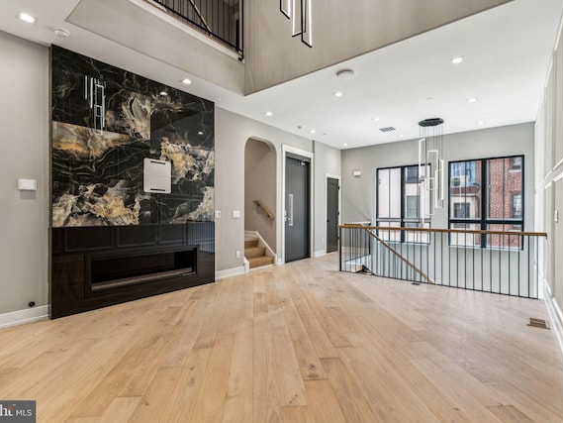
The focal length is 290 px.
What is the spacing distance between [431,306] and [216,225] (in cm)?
363

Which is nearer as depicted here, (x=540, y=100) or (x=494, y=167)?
(x=540, y=100)

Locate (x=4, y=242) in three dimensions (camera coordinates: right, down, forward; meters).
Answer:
(-2.95, 0.33, 3.13)

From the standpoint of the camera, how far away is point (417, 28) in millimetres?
3097

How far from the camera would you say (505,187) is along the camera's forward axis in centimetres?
665

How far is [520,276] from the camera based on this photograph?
641 centimetres

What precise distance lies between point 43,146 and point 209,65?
2.36 m

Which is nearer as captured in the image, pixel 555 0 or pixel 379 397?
pixel 379 397

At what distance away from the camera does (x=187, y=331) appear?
9.82 feet

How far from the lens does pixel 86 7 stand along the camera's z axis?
3.07 meters

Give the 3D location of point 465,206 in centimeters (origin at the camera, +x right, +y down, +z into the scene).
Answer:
(455, -12, 716)

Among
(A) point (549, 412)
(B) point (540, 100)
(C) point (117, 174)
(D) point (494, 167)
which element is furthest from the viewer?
(D) point (494, 167)

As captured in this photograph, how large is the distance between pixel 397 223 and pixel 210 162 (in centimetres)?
561

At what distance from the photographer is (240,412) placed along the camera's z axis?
5.73ft

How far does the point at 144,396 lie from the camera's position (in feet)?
6.26

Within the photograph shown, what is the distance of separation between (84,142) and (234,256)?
10.0ft

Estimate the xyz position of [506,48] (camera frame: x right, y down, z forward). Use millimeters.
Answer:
(2596, -1887, 3341)

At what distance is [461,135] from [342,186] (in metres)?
3.37

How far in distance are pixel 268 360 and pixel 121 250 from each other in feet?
8.79

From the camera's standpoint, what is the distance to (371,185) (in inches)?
336

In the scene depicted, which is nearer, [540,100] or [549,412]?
[549,412]

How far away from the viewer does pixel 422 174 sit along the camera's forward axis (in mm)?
7301

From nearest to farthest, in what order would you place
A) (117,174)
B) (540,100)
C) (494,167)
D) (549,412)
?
(549,412) → (117,174) → (540,100) → (494,167)
